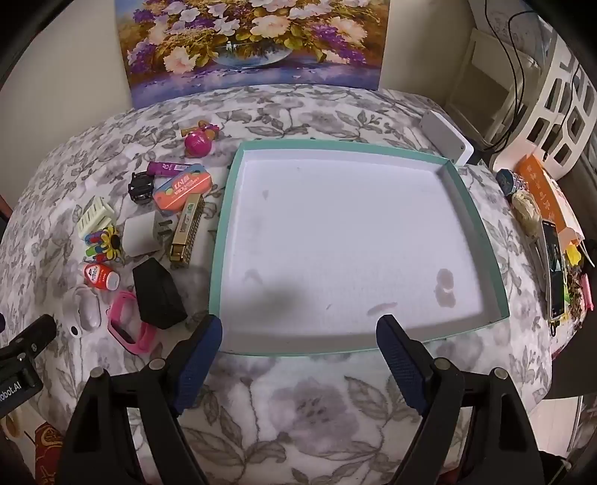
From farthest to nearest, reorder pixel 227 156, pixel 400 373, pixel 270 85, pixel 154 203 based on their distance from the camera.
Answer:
1. pixel 270 85
2. pixel 227 156
3. pixel 154 203
4. pixel 400 373

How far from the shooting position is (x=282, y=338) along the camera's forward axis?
0.180m

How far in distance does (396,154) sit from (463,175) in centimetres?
14.2

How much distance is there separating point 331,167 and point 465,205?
182 mm

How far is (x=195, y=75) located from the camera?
0.343 meters

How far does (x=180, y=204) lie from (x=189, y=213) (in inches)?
1.09

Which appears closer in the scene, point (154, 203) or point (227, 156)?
point (154, 203)

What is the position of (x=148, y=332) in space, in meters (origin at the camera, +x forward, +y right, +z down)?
(0.166, -0.134, 0.069)

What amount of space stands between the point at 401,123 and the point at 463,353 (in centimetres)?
37.7

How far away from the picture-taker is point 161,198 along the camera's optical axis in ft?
0.708

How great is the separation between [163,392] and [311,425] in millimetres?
142

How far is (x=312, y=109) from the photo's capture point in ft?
1.089

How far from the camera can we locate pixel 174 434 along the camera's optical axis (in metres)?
0.040

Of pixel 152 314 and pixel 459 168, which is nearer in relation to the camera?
pixel 152 314

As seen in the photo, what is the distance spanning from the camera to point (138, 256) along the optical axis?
0.208m

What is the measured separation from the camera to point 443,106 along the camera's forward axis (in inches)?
18.05

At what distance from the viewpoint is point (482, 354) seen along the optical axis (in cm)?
16.8

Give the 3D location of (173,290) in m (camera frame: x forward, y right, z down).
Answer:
(0.179, -0.109, 0.030)

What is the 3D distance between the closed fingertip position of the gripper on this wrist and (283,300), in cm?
6.6

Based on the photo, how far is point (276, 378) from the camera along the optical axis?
165 mm

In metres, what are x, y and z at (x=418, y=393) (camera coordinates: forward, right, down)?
(0.061, 0.042, 0.048)

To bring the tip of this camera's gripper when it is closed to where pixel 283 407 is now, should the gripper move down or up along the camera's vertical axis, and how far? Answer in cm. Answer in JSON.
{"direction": "down", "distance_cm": 8.4}

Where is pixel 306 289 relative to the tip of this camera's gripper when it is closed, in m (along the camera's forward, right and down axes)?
(0.069, 0.006, -0.008)

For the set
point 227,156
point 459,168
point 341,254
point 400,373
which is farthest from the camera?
point 459,168

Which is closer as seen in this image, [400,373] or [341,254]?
[400,373]

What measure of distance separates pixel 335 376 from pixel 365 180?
21.6cm

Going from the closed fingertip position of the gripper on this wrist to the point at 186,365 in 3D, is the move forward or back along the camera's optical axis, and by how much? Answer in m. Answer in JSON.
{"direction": "back", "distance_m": 0.061}
